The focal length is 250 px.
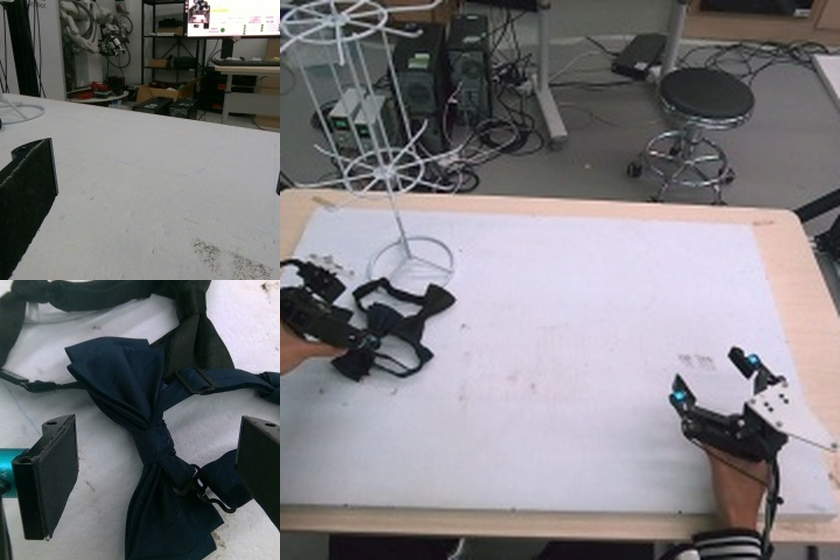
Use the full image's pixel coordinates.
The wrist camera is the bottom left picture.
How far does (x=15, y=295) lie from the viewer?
0.405 ft

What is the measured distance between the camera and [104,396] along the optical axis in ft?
0.380

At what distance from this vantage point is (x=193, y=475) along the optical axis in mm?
122

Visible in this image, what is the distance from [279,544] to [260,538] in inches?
0.42

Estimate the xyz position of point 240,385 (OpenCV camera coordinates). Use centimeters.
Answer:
(5.1, -1.7, 12.9)

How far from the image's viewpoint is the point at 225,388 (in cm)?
12.4

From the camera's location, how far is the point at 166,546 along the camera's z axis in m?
0.114

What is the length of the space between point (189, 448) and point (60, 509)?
0.267 ft

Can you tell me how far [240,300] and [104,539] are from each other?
0.540 feet

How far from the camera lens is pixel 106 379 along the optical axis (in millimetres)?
119

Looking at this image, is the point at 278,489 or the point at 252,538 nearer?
the point at 278,489

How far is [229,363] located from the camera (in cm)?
14.3

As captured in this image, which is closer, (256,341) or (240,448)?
(240,448)

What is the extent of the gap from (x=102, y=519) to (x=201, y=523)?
50 millimetres

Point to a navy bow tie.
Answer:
(142,397)

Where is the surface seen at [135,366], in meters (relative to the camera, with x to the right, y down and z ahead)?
(-0.002, -0.027, 0.129)

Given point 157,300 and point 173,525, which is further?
point 157,300

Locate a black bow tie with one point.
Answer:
(78,294)

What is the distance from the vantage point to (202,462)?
140 millimetres
